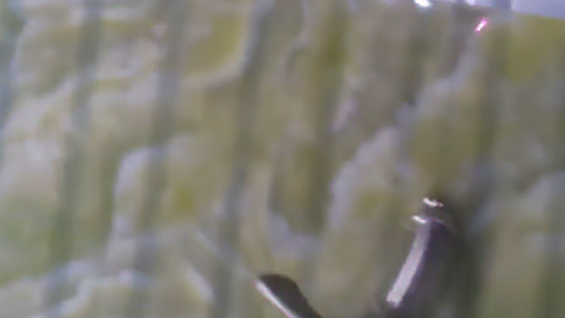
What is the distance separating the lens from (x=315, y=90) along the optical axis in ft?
1.21

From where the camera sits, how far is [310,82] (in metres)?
0.37

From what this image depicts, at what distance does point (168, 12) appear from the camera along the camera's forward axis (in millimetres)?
376

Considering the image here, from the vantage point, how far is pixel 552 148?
0.36m

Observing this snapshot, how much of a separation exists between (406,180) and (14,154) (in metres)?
0.19

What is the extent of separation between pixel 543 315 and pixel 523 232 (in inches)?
1.63

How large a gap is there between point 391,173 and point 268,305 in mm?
87

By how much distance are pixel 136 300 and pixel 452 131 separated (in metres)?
0.17

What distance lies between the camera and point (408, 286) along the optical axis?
1.205 feet

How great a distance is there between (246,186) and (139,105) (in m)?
0.06

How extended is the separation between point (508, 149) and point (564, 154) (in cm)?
2.7

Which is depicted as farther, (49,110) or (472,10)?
(49,110)

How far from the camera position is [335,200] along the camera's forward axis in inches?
14.57

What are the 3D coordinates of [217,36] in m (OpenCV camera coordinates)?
(-0.031, -0.059, 0.374)

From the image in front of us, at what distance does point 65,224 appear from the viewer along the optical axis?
386 millimetres

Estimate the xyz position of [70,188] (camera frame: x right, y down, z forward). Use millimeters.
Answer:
(-101, 14, 385)

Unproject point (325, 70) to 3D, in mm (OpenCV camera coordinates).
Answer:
(21, -43, 368)

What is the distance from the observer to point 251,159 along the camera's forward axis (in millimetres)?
374

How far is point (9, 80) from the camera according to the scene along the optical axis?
38.6 centimetres
